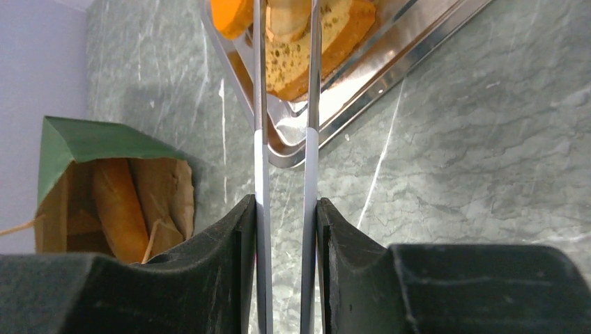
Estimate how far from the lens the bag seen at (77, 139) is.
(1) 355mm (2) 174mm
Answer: (1) 355mm
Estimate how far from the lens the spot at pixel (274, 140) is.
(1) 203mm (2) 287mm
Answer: (2) 287mm
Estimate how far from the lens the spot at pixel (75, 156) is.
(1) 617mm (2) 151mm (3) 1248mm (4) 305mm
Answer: (4) 305mm
